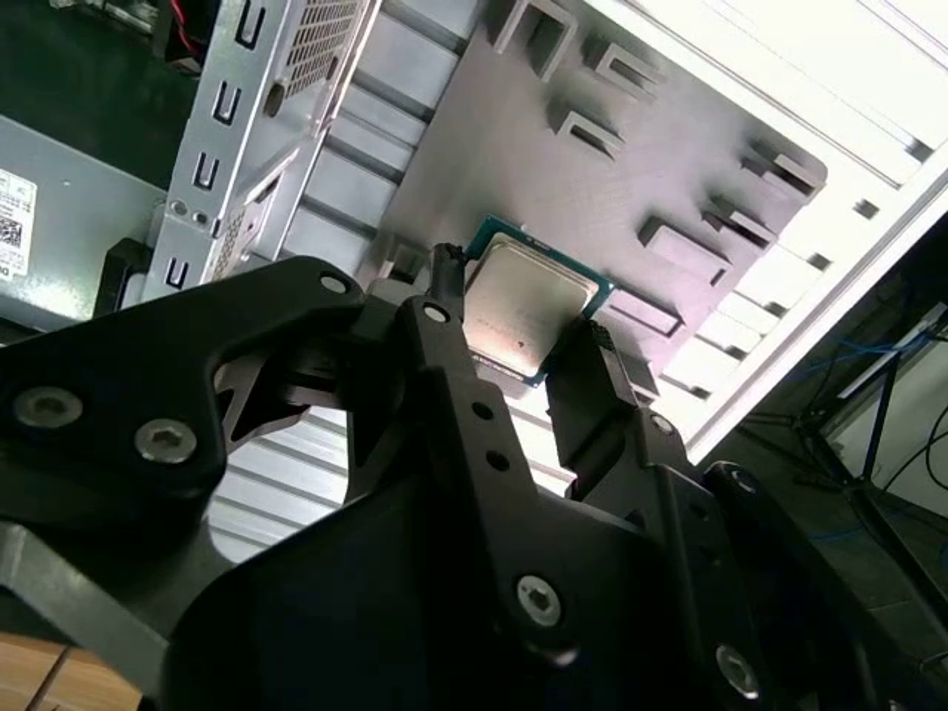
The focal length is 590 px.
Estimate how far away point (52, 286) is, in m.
0.211
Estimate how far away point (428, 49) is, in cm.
31.1
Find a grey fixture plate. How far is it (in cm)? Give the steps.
Location: (673, 151)
Endpoints: (444, 98), (756, 258)
Apparent size = √((756 - 444)² + (258 - 98)²) = 351 px
Actual size ≈ 21.4 cm
Depth = focal length × actual size / apparent size = 590 × 21.4 / 351 = 36.0 cm
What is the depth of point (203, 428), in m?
0.070
